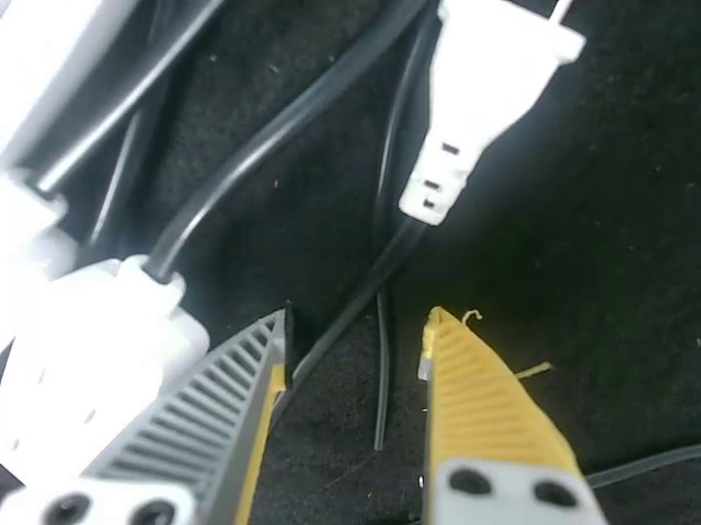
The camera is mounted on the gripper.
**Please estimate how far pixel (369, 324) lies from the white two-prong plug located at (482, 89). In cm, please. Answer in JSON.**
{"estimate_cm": 6.3}

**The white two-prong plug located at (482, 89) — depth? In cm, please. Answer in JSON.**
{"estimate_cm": 9.4}

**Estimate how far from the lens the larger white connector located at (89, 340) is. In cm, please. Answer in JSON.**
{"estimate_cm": 10.1}

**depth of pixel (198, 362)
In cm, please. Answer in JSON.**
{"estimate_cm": 10.4}

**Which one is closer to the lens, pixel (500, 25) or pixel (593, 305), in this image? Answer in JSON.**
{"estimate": "pixel (500, 25)"}

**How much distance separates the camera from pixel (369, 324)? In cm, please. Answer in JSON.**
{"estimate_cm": 12.9}

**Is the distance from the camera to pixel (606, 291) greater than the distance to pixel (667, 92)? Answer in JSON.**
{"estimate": true}

